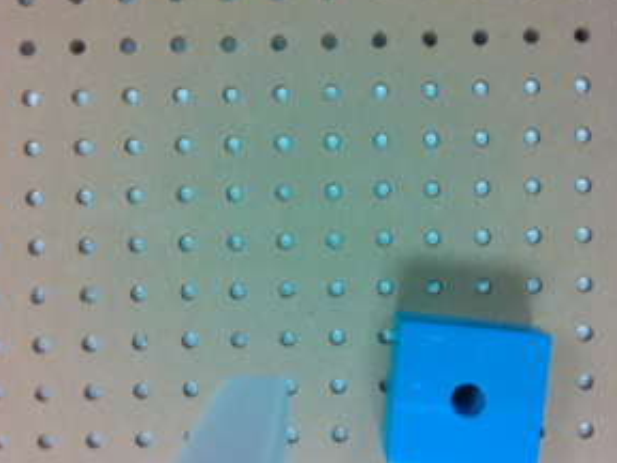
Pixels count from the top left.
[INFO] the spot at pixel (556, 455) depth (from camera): 33.1 cm
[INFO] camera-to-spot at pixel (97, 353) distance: 33.3 cm
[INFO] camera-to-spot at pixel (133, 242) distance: 33.0 cm
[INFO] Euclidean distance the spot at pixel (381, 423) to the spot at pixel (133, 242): 15.4 cm
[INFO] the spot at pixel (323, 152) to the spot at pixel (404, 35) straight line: 7.0 cm
